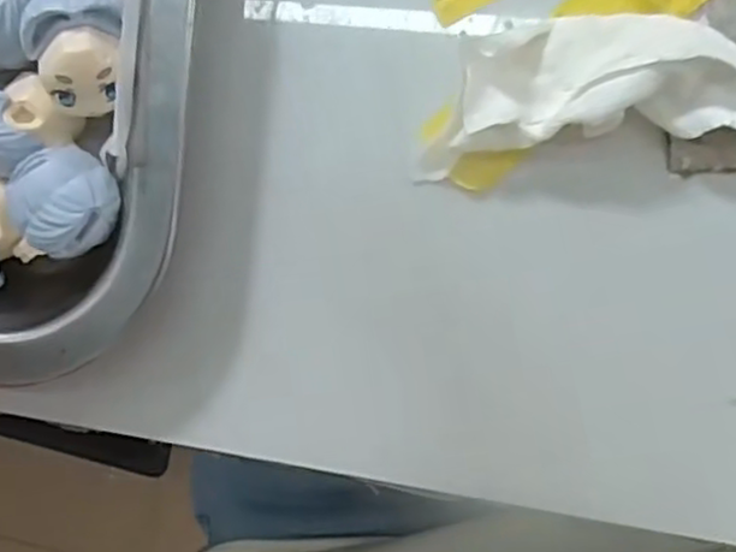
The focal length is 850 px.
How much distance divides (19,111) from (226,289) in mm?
61

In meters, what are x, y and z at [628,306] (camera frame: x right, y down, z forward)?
(0.054, 0.006, 0.188)

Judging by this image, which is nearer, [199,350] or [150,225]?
[150,225]

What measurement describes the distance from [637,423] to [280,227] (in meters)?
0.086

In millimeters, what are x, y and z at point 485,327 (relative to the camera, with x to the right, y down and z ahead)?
(25, 11, 190)

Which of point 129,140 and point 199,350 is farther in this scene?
point 199,350

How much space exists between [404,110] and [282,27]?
0.111 ft

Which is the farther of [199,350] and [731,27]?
[199,350]

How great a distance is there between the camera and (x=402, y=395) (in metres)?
0.191

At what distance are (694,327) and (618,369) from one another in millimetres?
17

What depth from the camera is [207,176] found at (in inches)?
7.55

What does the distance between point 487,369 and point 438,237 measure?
0.030 m

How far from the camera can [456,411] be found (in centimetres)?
19.1

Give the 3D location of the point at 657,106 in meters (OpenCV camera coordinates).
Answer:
(0.057, -0.034, 0.174)

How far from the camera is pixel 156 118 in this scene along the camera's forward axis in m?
0.173

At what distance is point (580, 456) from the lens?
19.0cm

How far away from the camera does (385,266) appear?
189 mm

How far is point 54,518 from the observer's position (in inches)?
50.27

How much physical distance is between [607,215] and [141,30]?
4.17 inches

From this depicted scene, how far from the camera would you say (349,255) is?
0.619ft

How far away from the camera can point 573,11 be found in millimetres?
182
